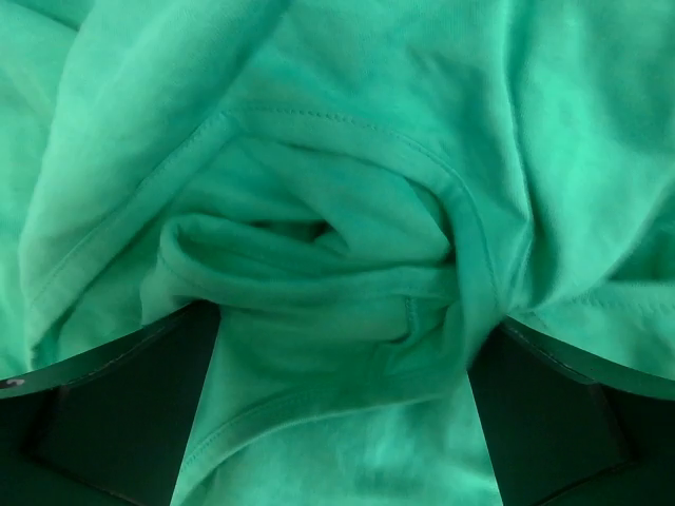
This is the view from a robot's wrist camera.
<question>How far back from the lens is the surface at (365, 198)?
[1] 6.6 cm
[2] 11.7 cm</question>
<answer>[2]</answer>
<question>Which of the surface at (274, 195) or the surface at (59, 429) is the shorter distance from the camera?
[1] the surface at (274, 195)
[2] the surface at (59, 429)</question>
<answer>[2]</answer>
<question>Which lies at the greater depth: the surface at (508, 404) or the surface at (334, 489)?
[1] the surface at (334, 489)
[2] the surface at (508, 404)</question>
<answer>[1]</answer>
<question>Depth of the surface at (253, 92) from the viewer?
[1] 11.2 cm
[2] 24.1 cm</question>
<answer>[1]</answer>
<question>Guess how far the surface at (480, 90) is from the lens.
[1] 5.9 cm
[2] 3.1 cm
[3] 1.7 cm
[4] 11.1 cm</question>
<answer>[4]</answer>
